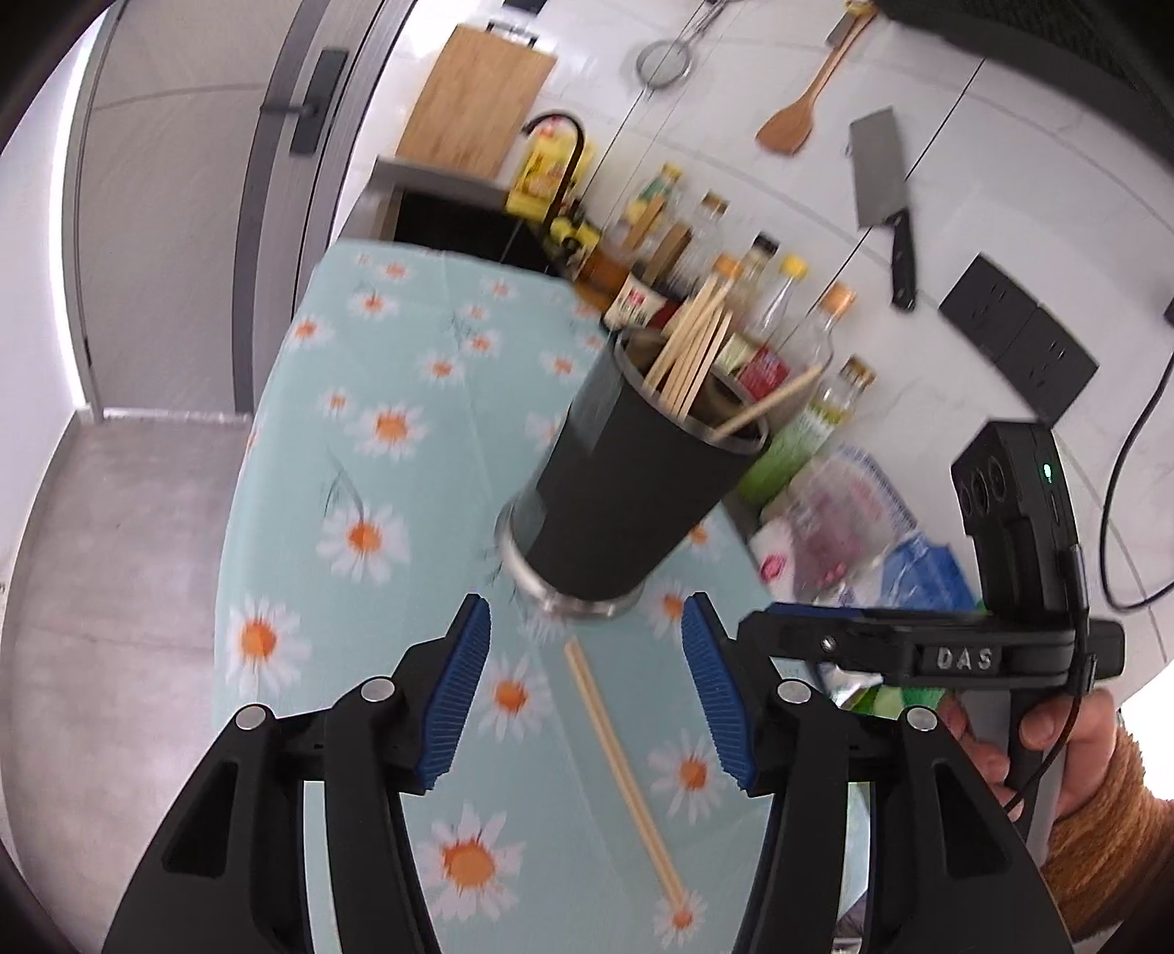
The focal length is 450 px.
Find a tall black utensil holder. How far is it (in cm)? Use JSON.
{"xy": [629, 478], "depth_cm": 22.8}
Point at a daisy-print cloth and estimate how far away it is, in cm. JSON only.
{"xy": [422, 385], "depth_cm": 38.5}
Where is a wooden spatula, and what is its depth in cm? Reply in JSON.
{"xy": [784, 133], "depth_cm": 47.2}
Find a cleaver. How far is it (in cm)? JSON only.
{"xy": [878, 157], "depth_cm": 35.5}
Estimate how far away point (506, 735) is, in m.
0.23
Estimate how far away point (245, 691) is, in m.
0.17
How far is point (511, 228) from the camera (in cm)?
95.1
